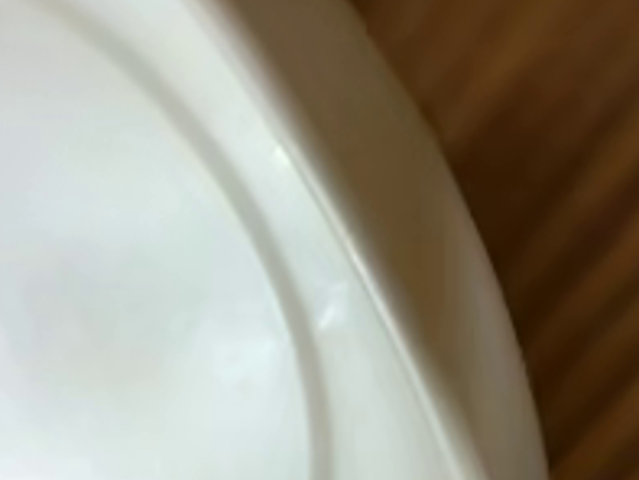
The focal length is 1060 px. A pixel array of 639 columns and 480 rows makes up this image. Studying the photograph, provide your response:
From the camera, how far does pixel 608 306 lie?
13.2 cm

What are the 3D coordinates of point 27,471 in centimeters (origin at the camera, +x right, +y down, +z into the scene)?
(-3.9, 3.2, 16.1)

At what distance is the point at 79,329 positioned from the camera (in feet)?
0.482

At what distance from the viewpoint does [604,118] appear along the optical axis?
0.124 metres

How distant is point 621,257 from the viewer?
12.9 cm

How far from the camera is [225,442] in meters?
0.142

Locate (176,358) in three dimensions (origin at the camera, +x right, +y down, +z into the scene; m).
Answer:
(-0.017, 0.015, 0.141)

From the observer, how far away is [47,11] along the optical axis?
130 millimetres

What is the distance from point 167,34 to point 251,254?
0.027 m

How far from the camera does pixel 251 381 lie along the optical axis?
0.136 metres

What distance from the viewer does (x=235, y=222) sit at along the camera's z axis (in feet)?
0.421

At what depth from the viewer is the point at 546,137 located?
12.9 centimetres

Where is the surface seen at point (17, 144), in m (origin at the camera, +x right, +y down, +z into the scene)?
(-0.035, -0.012, 0.140)
